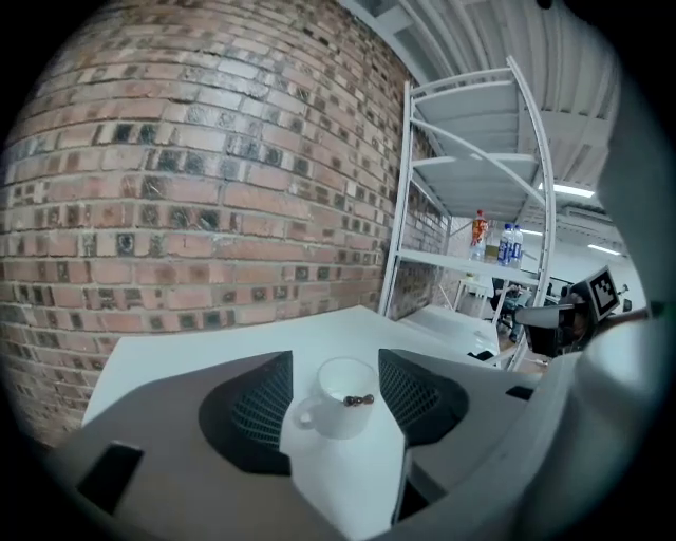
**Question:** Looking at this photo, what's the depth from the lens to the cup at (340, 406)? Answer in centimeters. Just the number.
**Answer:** 13.8

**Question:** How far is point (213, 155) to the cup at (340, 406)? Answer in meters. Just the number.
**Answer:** 0.502

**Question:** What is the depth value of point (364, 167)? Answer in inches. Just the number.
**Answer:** 21.5

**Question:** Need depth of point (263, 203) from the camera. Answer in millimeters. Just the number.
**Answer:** 361

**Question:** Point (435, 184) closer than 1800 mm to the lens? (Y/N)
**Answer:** Y

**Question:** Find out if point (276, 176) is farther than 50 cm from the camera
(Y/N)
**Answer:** N

